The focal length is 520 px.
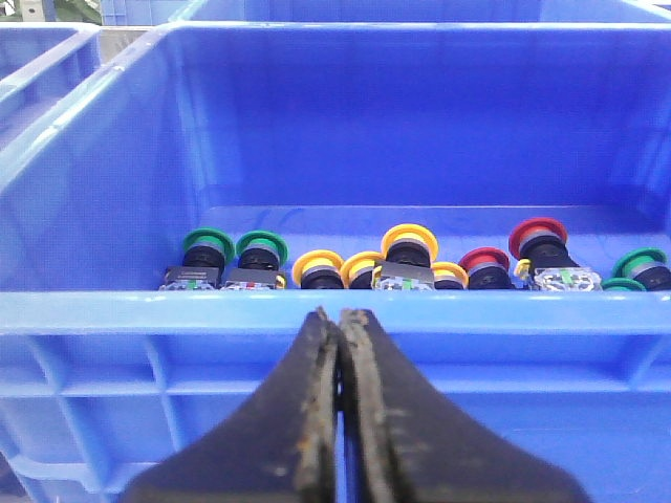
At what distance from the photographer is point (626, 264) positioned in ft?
1.191

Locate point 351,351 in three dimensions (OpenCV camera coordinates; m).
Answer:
(0.003, 0.022, 0.095)

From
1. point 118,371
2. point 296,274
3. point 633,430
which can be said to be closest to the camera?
point 118,371

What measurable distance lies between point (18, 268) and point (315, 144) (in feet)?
0.866

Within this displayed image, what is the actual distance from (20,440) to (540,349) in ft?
0.541

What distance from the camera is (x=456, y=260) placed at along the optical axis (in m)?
0.400

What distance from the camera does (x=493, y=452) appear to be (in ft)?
0.203

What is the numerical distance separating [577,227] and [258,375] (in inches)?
14.43

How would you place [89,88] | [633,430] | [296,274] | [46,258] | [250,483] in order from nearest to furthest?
1. [250,483]
2. [633,430]
3. [46,258]
4. [89,88]
5. [296,274]

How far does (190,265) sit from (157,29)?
0.539 feet

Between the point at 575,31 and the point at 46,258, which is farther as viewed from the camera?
the point at 575,31

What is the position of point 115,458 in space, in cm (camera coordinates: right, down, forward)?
(-7.4, 7.7, 17.6)

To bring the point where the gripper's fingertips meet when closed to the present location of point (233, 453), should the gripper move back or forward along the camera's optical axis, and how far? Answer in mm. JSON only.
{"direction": "back", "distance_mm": 55}

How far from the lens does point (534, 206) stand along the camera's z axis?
0.460 m

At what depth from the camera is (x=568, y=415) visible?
0.167 m

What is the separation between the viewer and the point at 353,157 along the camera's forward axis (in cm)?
42.9

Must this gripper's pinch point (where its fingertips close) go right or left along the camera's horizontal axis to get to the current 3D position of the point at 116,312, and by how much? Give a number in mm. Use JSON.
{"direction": "left", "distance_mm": 57}

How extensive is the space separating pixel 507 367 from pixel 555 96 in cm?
31.1

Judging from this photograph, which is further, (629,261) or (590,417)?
(629,261)

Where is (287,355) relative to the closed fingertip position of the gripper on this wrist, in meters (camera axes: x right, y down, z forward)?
(-0.008, -0.011, -0.026)

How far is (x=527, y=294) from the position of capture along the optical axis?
0.469 ft

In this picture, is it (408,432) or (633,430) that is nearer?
(408,432)

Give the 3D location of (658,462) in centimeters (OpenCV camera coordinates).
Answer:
(11.5, 8.3, 18.6)

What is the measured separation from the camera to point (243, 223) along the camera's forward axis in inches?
17.07

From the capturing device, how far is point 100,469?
17.3 cm

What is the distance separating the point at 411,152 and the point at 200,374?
313 mm

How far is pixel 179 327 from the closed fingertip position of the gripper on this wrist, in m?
0.043
